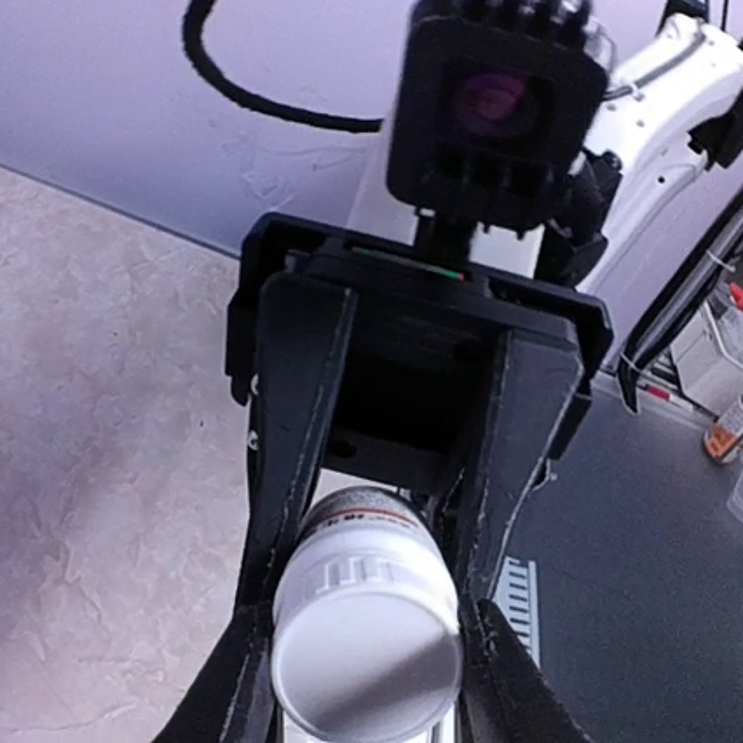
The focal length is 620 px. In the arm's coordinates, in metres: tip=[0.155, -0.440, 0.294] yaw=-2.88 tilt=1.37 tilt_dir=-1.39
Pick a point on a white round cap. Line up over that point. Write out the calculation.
White round cap: at (365, 663)
Going straight down, the gripper lands at: (365, 630)
Offset right in the image ≈ -0.004 m
Offset up in the image ≈ -0.010 m
Image right, in the arm's axes = (cos(yaw), sin(yaw)) = (cos(-2.88), sin(-2.88)) = (-0.966, -0.259)
Image up, in the arm's axes = (-sin(yaw), cos(yaw)) = (0.259, -0.966)
Move = offset right · image right + offset up · image up = -0.004 · (-0.966, -0.259) + (-0.010) · (0.259, -0.966) = (0.001, 0.011) m
New position = tip + move = (0.155, -0.440) + (0.001, 0.011) = (0.156, -0.429) m
Length of the move = √(0.001² + 0.011²) = 0.011 m
Lined up before the move (within 0.02 m)? 0.011 < 0.02, so yes
